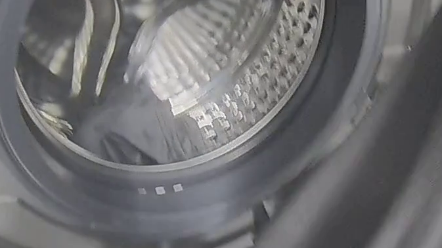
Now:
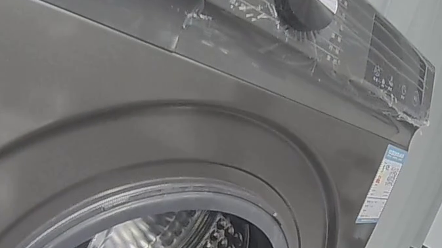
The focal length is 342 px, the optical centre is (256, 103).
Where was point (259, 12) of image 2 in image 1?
out of view
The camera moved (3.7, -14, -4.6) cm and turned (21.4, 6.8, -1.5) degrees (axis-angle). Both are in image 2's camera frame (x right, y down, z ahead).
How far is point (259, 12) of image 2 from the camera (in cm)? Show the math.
Same point in image 1: out of view, so can't triangulate
Estimated depth ≈ 23.3 cm
